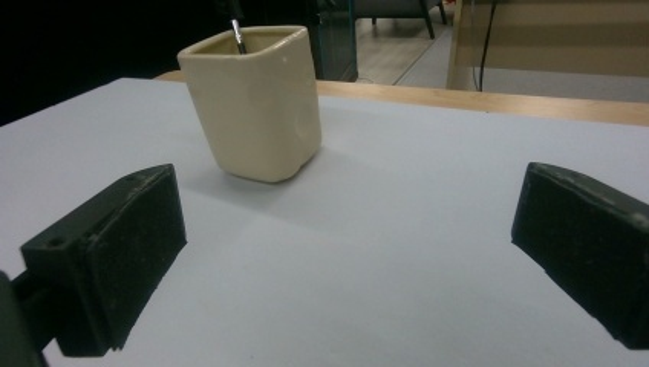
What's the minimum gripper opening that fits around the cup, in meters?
Roughly 0.096 m.
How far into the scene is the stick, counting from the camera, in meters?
I'd estimate 0.279 m.
